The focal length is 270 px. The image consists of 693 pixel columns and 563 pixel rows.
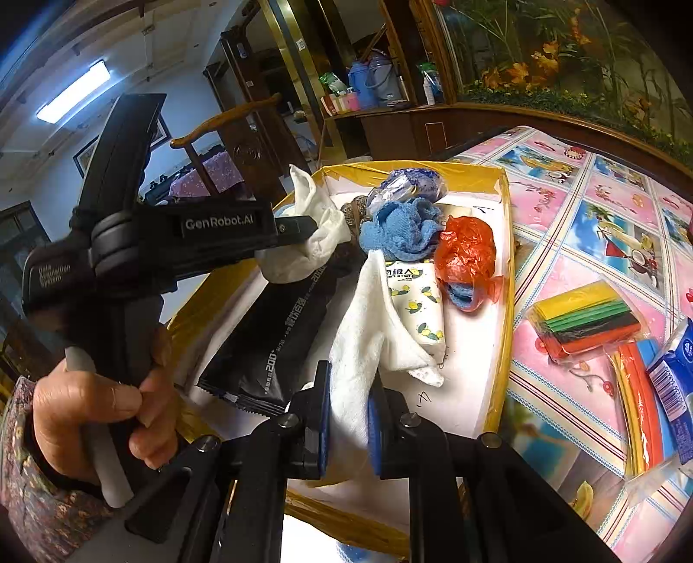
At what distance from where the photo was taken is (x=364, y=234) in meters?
0.182

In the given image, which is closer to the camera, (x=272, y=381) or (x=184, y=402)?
(x=272, y=381)

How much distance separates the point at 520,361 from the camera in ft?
0.434

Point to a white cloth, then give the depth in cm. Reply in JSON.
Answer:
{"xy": [368, 329], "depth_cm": 10.8}

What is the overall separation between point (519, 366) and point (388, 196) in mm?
142

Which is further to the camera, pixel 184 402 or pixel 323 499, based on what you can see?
pixel 184 402

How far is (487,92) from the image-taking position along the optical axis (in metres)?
0.872

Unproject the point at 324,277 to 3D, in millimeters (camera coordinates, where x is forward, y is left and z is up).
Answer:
(186, 13, 15)

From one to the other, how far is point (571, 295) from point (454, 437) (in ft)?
0.456

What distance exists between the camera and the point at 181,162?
3.410 meters

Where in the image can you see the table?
(585, 204)

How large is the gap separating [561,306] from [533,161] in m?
0.343

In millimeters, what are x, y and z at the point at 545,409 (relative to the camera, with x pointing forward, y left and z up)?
(106, -113, -62)

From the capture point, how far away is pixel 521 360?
0.133 meters

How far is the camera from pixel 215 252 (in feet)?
0.332

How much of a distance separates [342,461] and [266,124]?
366.8 cm

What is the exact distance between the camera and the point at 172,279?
91mm

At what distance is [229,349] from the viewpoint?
161 mm

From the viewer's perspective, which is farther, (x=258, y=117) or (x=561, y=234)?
(x=258, y=117)
